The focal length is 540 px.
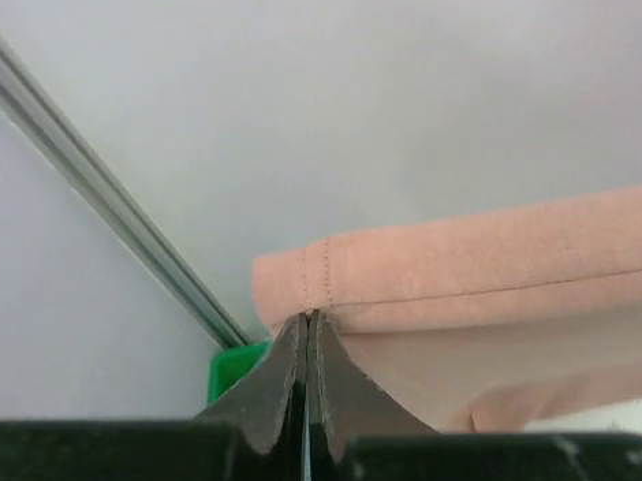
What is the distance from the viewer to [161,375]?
632mm

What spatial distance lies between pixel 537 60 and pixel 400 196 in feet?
0.66

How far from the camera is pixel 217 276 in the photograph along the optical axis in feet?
2.35

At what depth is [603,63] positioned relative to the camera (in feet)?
1.70

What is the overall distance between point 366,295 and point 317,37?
0.38 metres

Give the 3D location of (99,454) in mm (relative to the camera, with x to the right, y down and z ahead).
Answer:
(-14, 13, 32)

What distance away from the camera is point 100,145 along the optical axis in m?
0.55

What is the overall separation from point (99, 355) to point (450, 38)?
0.45m

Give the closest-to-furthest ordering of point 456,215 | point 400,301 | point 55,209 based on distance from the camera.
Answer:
1. point 400,301
2. point 55,209
3. point 456,215

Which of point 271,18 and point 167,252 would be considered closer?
point 271,18

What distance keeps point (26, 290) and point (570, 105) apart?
1.798 feet

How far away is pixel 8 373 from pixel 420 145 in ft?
1.45

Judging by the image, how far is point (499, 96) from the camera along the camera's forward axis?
0.54m

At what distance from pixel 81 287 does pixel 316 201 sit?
0.27 m

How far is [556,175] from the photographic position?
0.62 m

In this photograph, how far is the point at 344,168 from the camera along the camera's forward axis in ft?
1.95

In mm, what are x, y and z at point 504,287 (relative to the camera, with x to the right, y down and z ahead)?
(52, 14, 153)

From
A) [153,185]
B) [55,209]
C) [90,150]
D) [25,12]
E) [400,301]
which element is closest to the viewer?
[400,301]

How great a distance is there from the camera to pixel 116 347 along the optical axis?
55.8 centimetres

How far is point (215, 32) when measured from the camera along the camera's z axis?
0.47 metres

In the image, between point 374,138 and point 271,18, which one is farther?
point 374,138

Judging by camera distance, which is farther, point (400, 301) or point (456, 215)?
point (456, 215)

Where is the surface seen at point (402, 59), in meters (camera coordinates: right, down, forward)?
(0.075, -0.168, 0.504)
